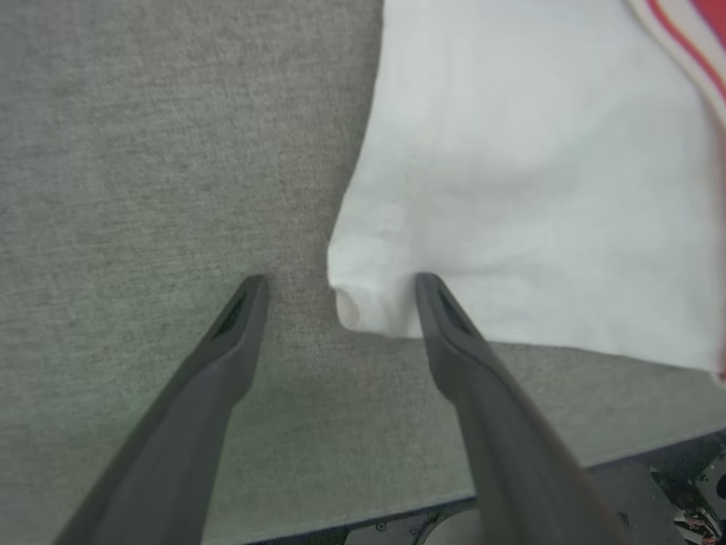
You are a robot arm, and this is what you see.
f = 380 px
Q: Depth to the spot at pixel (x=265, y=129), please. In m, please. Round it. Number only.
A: 0.09
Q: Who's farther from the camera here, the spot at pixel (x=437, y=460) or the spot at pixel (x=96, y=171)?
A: spot at pixel (x=437, y=460)
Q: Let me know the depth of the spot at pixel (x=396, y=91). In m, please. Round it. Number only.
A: 0.09
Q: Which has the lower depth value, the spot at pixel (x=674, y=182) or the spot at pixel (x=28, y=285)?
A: spot at pixel (x=28, y=285)
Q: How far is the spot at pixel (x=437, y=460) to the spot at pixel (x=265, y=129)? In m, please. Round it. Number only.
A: 0.11
